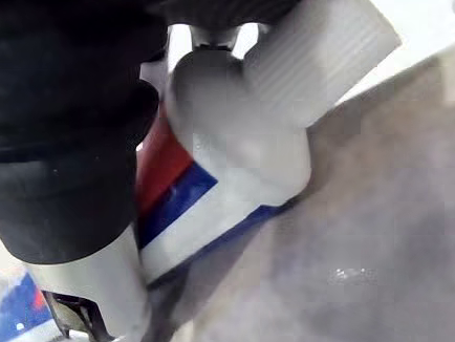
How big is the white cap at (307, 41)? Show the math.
Real size ≈ 2.4 cm
Opposite edges: (284, 18), (351, 86)
Apparent size = sqrt((351 - 284)^2 + (86 - 18)^2) = 95 px
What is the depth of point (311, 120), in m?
0.086
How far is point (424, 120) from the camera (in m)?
0.077
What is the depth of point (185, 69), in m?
0.086
